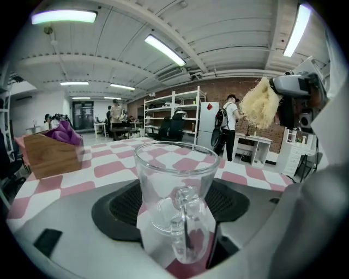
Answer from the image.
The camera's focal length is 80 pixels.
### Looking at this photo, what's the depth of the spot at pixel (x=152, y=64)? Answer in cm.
Around 219 cm

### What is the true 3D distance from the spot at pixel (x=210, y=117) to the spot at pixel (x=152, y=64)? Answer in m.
Around 2.69 m

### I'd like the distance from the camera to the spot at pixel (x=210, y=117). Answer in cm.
Around 215 cm

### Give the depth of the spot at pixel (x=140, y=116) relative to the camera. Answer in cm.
Around 492 cm

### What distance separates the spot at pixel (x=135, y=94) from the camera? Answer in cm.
Around 497 cm

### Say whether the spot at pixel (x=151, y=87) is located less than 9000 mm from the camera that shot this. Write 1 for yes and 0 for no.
1

